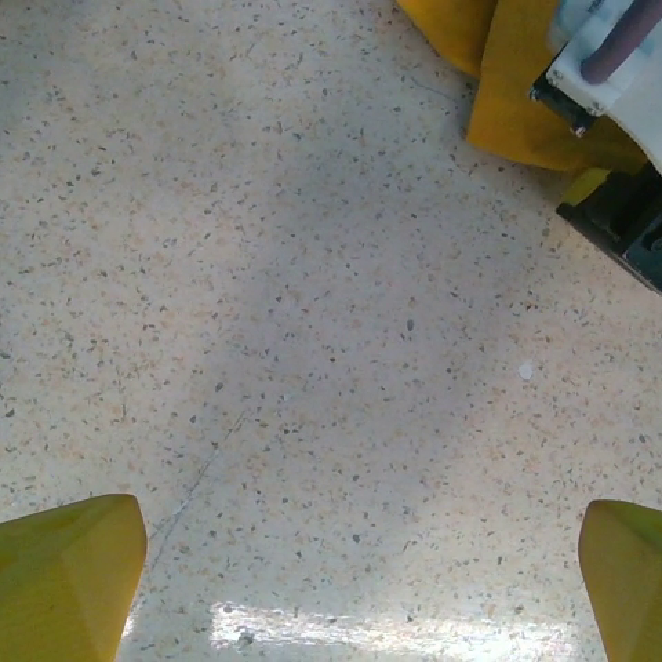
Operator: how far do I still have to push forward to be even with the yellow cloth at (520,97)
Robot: I'd say 20.6 centimetres.
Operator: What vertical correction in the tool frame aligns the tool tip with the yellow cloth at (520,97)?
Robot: Roughly 5.6 centimetres up.
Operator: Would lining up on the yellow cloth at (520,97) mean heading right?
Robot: Yes.
